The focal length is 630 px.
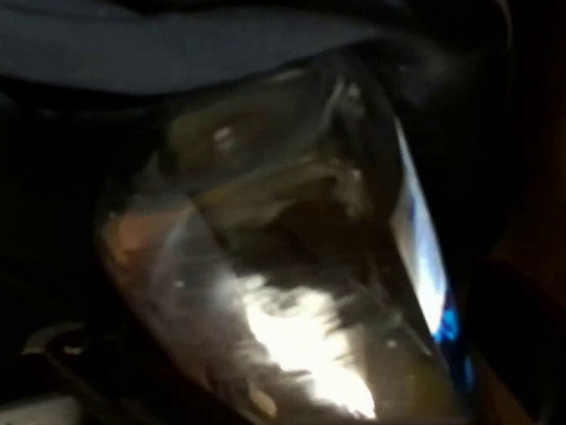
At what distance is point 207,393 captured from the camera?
0.094 meters

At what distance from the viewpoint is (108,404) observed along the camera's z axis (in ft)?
0.304

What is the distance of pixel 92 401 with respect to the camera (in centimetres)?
9.5

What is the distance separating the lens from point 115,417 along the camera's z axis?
3.56 inches
